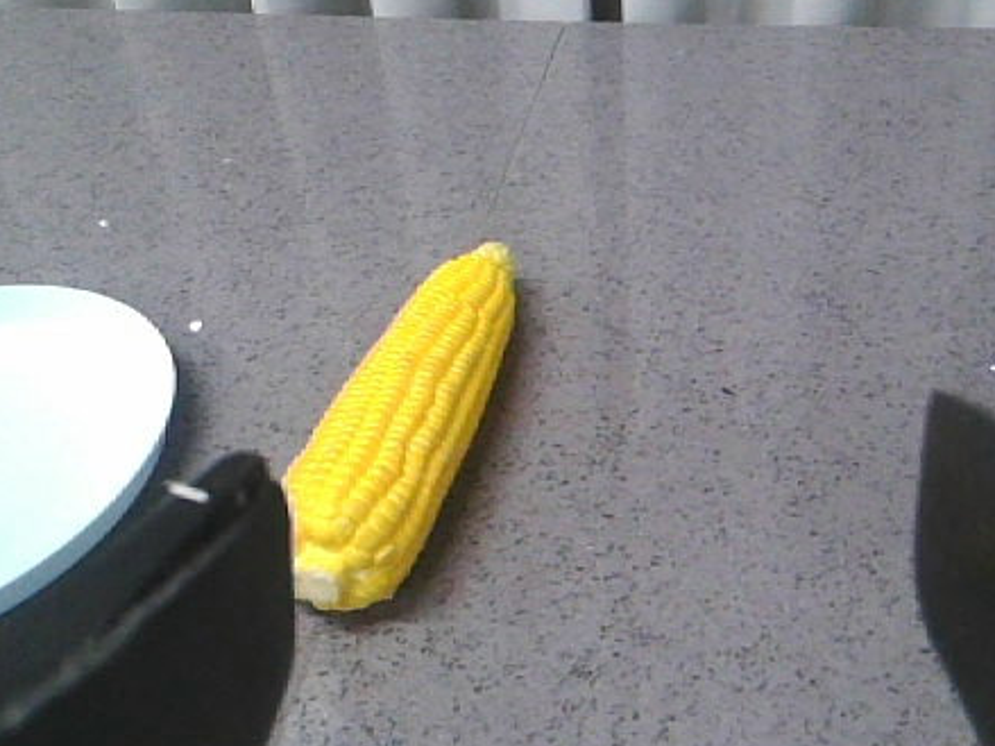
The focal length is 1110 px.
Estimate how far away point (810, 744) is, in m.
0.317
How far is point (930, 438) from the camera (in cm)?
11.5
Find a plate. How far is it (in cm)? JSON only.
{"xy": [19, 397], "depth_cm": 44.8}
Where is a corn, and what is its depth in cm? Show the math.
Pixel: (366, 484)
Opposite edges: (340, 391), (463, 453)
Size in the image = sqrt((463 - 340)^2 + (453 - 391)^2) = 138 px
True size ≈ 4.7 cm
Distance from the camera = focal length * true size / size in the image = 1110 * 4.7 / 138 = 37.8 cm
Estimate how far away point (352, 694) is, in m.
0.336
